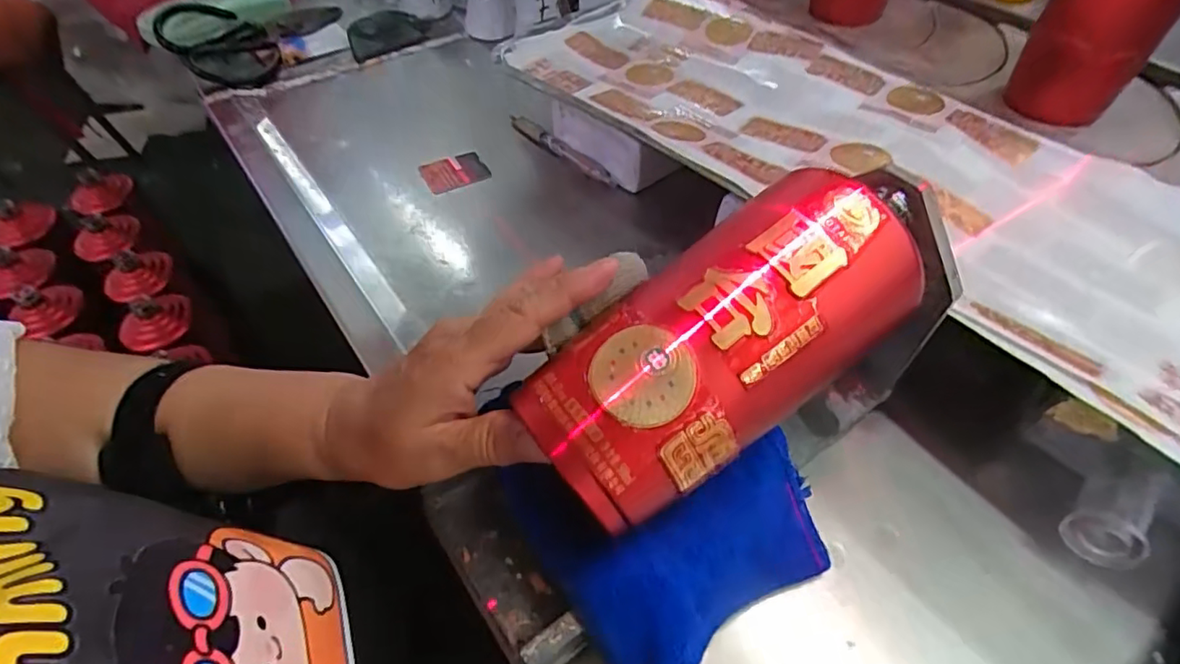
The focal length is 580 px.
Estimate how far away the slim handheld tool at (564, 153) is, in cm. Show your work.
Edge pixels: (510, 116), (617, 185)
Real size across the view ≈ 11.1 cm
Size in the image = √((617 - 510)² + (185 - 116)²) = 127 px
Depth = focal length · real size / size in the image = 580 · 11.1 / 127 = 50.7 cm
